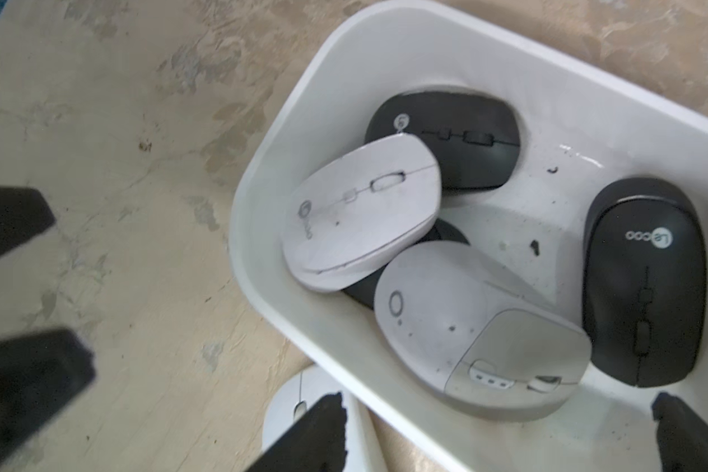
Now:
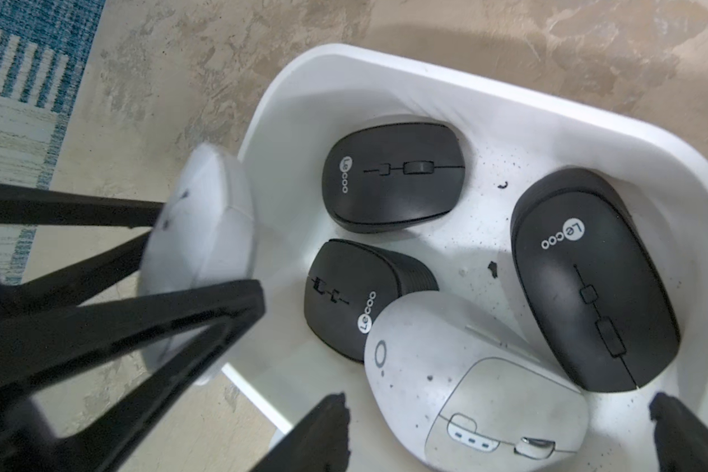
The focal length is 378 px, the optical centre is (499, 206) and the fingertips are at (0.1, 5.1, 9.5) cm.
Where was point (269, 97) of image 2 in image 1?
[336, 39]
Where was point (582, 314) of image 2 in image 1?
[628, 310]
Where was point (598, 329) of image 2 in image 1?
[635, 327]
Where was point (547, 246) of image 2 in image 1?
[627, 241]
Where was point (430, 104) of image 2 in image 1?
[500, 80]
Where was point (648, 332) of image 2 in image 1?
[676, 344]
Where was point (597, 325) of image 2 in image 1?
[637, 323]
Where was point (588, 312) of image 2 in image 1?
[636, 310]
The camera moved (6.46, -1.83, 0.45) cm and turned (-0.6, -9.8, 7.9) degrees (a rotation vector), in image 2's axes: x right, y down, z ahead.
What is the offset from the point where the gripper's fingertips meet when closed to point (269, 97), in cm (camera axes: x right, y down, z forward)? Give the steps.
Match in image 1: (336, 39)
Lens distortion: small
With the camera's turn undone = (336, 39) rotated by (0.6, 9.8, -7.9) degrees = (387, 63)
Shift in x = 387 − 269 = 118 px
Pixels from centre = 387 − 499 = -112 px
Depth = (focal length × move right − pixels from centre × move ahead) ÷ shift = (378 × 6.46 − (-112) × 0.45) ÷ 118 = (2441.88 − (-50.4)) ÷ 118 = 2492.28 ÷ 118 = 21.1 cm
Right of the camera ≈ -12.8 cm
Down from the camera ≈ -5.7 cm
Offset = (right, down, depth) − fingertips = (-12.8, -5.7, 21.1) − (0.1, 5.1, 9.5) = (-12.9, -10.8, 11.6) cm
Between the fingers? no
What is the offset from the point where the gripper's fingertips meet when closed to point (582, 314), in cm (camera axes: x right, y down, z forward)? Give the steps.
Match in image 1: (628, 310)
Lens distortion: small
With the camera's turn undone = (628, 310) rotated by (0.6, 9.8, -7.9) degrees = (719, 289)
Shift in x = 719 − 582 = 137 px
Pixels from centre = 719 − 499 = 220 px
Depth = (focal length × move right − pixels from centre × move ahead) ÷ shift = (378 × 6.46 − 220 × 0.45) ÷ 137 = (2441.88 − 99) ÷ 137 = 2342.88 ÷ 137 = 17.1 cm
Right of the camera ≈ 3.8 cm
Down from the camera ≈ 4.5 cm
Offset = (right, down, depth) − fingertips = (3.8, 4.5, 17.1) − (0.1, 5.1, 9.5) = (3.7, -0.6, 7.6) cm
Between the fingers? no
